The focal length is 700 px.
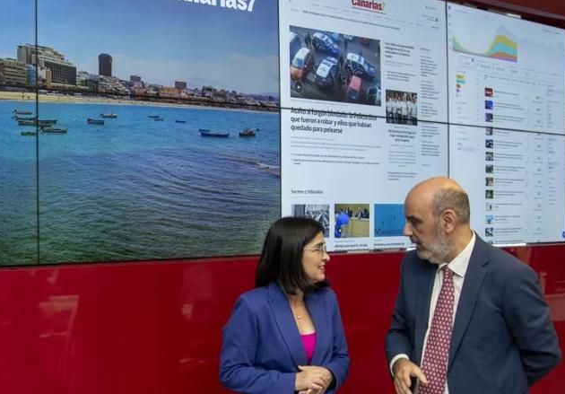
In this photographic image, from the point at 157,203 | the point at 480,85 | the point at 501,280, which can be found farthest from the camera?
the point at 480,85

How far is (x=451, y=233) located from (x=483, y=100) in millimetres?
2414

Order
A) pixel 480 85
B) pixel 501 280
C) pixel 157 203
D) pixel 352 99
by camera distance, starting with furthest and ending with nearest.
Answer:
pixel 480 85
pixel 352 99
pixel 157 203
pixel 501 280

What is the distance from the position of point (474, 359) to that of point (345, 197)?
1600 mm

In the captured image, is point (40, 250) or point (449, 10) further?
point (449, 10)

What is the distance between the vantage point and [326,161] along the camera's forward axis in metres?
3.99

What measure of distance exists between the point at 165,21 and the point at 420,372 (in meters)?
2.00

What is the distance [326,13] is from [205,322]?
6.10 ft

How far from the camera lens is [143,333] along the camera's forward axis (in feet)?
10.3

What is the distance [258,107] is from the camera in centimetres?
369

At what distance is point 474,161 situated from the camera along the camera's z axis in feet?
15.8

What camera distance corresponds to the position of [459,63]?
15.6 feet

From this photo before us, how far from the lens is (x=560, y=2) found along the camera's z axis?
5476 mm

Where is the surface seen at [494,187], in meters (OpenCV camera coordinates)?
(1.41, -0.06, 4.96)

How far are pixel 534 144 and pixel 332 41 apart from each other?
6.68 ft

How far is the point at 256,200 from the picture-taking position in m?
3.65

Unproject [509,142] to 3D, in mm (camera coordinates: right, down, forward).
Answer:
(1544, -370, 5089)

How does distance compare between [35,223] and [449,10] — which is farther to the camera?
[449,10]

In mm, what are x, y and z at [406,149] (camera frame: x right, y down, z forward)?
(738, -284, 4389)

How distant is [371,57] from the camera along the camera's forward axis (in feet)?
13.9

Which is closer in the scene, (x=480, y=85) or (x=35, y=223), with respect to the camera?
(x=35, y=223)

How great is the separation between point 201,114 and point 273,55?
1.86 ft

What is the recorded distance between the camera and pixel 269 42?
3764mm
